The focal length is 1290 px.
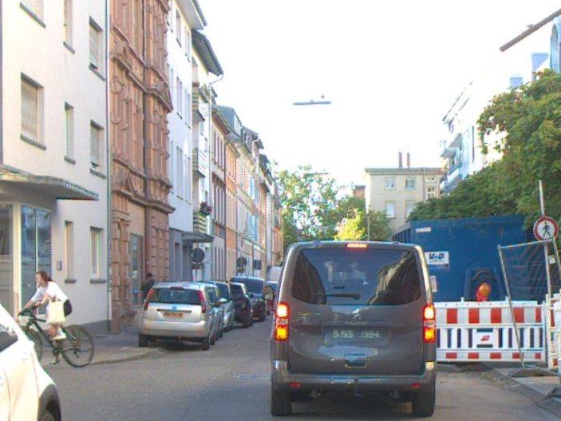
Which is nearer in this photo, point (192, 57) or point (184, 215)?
point (184, 215)

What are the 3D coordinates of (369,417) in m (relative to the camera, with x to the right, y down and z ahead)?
(1.01, 2.24, 14.52)

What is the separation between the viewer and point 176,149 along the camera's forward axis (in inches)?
2196

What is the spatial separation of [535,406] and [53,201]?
17371 millimetres

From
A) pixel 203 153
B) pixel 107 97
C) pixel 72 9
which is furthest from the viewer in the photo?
pixel 203 153

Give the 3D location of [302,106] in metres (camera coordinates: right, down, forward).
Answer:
(0.80, -3.41, 44.67)

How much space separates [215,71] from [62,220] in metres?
38.7

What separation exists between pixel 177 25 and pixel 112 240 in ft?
70.2

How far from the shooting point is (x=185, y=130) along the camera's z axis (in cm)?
5965

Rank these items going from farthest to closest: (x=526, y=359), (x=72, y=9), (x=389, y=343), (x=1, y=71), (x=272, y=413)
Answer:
(x=72, y=9) > (x=1, y=71) > (x=526, y=359) > (x=272, y=413) > (x=389, y=343)

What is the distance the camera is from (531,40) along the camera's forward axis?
75121 millimetres

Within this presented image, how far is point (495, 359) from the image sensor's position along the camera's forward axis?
21795mm

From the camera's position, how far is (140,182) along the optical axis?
148 feet

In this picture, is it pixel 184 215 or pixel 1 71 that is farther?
pixel 184 215

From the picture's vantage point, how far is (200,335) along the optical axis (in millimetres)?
29611

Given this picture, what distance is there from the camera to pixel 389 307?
1378 cm

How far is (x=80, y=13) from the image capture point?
3465cm

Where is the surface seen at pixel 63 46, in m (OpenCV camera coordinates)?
(-5.32, -3.83, 32.45)

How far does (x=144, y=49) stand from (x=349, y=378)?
33510 millimetres

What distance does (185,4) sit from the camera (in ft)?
184

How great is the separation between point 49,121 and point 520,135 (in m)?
12.8

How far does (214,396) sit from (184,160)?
42515mm

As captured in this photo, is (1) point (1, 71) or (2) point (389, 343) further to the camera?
(1) point (1, 71)
